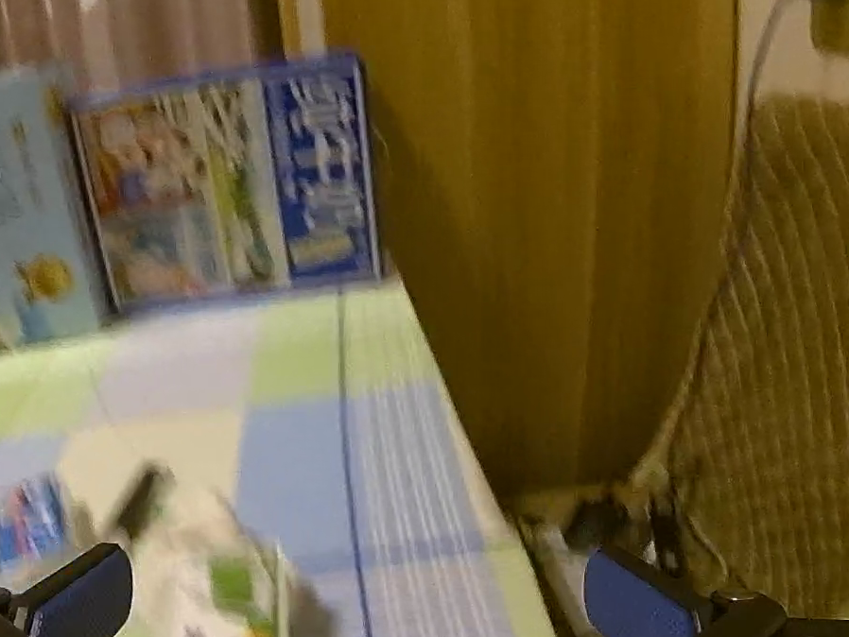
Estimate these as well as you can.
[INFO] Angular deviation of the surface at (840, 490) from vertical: 6 deg
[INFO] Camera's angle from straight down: 62 deg
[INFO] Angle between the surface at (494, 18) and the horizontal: 89 deg
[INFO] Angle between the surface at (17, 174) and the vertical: 2 deg
